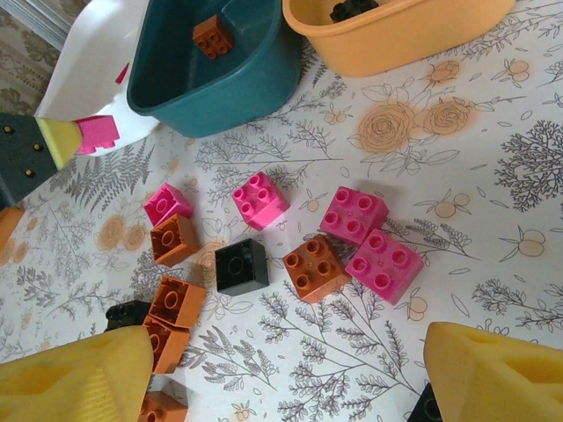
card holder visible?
No
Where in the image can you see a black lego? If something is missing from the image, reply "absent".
(240, 265)
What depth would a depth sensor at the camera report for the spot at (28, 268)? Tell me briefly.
About 41.3 cm.
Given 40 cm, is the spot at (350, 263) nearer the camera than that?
Yes
